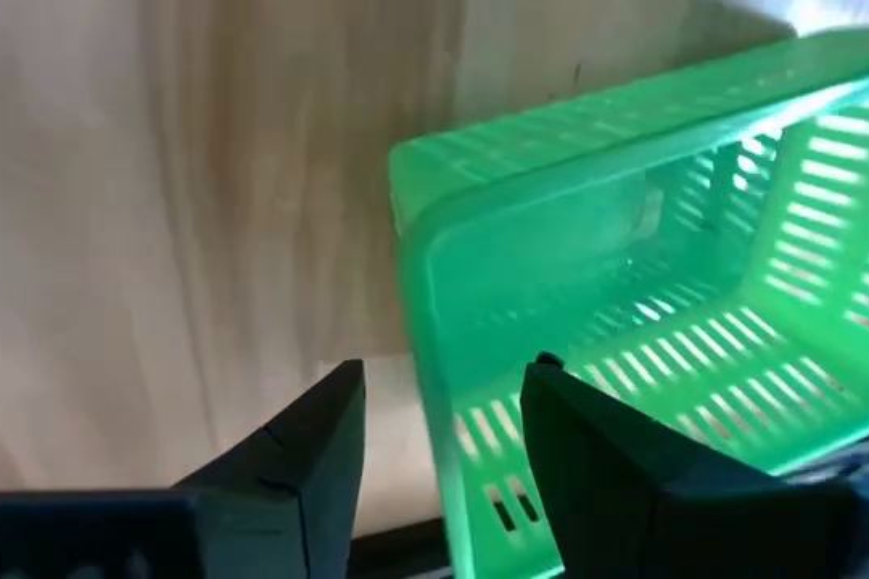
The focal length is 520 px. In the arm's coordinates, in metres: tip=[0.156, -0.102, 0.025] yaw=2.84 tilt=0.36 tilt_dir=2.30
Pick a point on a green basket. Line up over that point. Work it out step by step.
Green basket: at (650, 225)
Going straight down, the gripper lands at: (385, 279)
Gap right in the picture ≈ 0.087 m
Gap up in the picture ≈ 0.006 m
Picture right, in the arm's axes = (cos(yaw), sin(yaw)) = (cos(2.84), sin(2.84)) = (-0.955, 0.297)
Picture up, in the arm's axes = (-sin(yaw), cos(yaw)) = (-0.297, -0.955)
Move = gap right × picture right + gap up × picture up = 0.087 × (-0.955, 0.297) + 0.006 × (-0.297, -0.955) = (-0.085, 0.020) m
Target = tip + move = (0.156, -0.102) + (-0.085, 0.020) = (0.071, -0.082) m
Distance to move = √((-0.085)² + 0.020²) = 0.087 m
Lined up already (within 0.02 m)? 0.087 ≥ 0.02, so no
